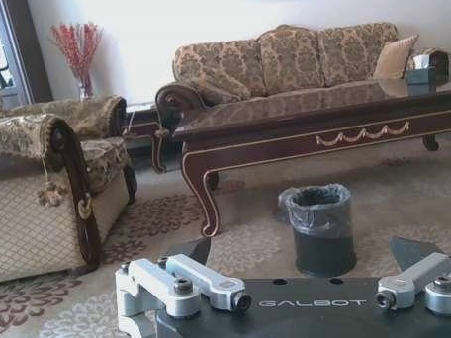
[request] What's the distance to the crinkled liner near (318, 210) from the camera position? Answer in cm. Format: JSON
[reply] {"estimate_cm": 129.7}
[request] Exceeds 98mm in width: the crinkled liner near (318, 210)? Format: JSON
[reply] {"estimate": true}
